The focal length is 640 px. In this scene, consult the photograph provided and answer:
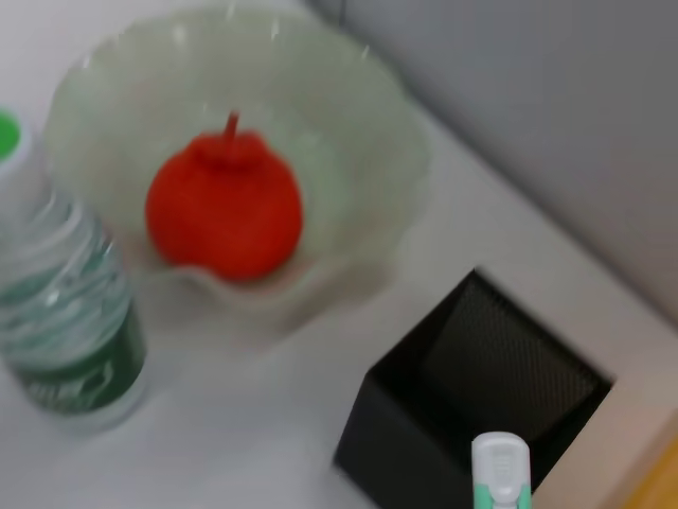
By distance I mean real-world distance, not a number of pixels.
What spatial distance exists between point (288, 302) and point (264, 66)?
16.9 centimetres

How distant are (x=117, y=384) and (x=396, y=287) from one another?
172 millimetres

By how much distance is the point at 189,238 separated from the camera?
34.1 centimetres

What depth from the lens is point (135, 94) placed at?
0.413m

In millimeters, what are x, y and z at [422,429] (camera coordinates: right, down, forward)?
(28, 64, 237)

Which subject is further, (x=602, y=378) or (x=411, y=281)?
(x=411, y=281)

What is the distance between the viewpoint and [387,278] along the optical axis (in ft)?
1.304

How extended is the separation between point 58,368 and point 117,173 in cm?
16.6

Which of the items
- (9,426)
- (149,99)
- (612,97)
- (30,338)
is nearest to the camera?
(30,338)

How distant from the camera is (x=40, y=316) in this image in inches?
9.34

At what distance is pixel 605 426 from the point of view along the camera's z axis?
36.3 centimetres

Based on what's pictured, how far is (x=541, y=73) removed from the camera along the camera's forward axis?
0.404m

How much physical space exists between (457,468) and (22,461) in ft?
0.707

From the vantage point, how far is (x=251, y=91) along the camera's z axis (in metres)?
0.443

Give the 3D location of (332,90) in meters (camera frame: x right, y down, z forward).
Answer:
(-0.010, -0.111, 0.431)

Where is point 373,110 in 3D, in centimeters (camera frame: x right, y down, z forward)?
(1.7, -9.4, 41.4)

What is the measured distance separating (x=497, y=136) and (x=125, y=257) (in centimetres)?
26.2

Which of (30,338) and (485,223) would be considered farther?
(485,223)

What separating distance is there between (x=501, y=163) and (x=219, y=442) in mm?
273

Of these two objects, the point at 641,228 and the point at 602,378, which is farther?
the point at 641,228

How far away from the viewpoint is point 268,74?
1.445ft

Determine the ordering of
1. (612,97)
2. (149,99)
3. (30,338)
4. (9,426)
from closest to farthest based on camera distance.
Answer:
(30,338), (9,426), (612,97), (149,99)

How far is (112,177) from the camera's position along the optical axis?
390 millimetres
